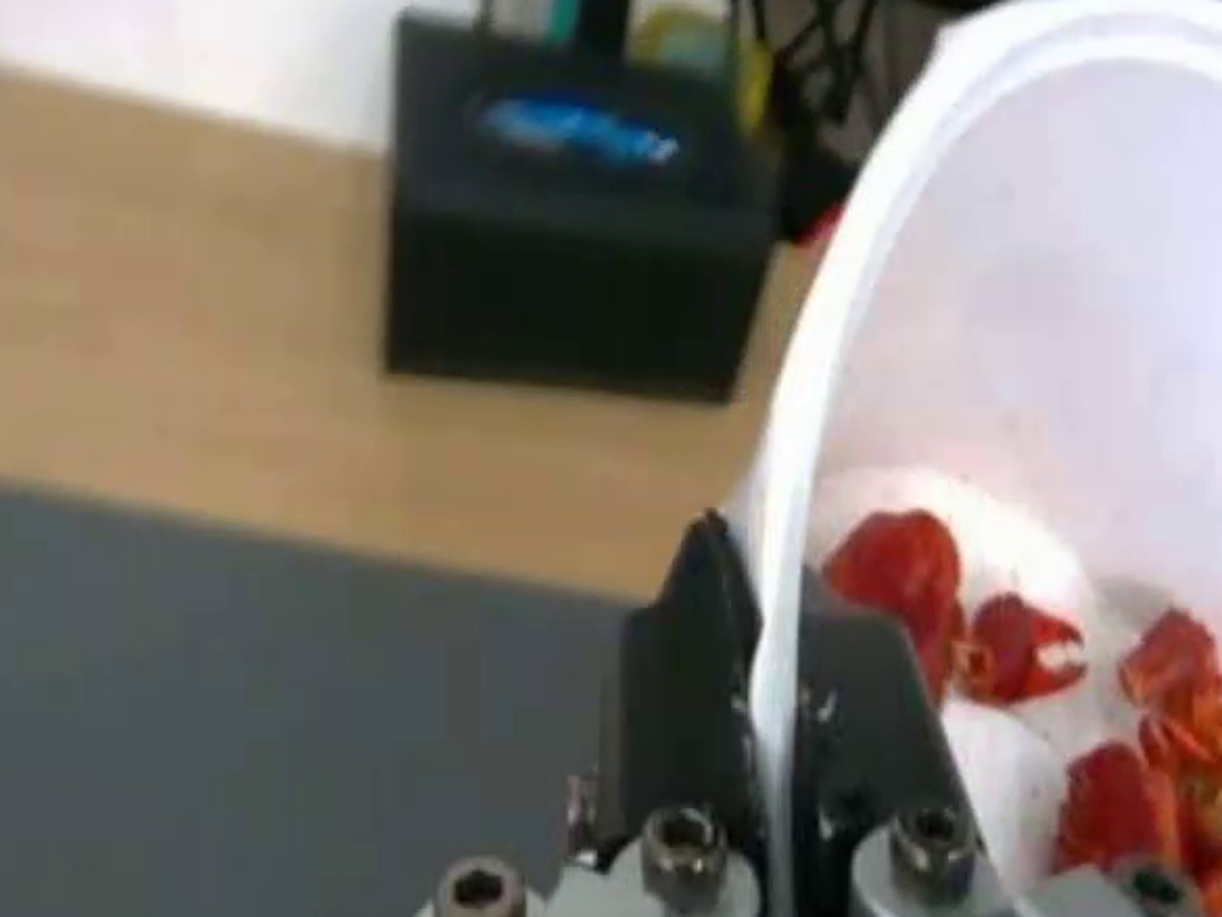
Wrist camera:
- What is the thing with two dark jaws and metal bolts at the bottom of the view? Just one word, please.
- Gripper
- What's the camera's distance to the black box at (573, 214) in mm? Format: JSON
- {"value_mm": 513}
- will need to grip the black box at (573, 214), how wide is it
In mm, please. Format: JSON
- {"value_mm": 201}
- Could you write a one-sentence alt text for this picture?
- A robot gripper pinches the rim of a white container holding red, dried-chili-like pieces, with a black box on a wooden surface behind it.
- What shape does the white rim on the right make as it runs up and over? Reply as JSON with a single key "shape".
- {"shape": "curved"}
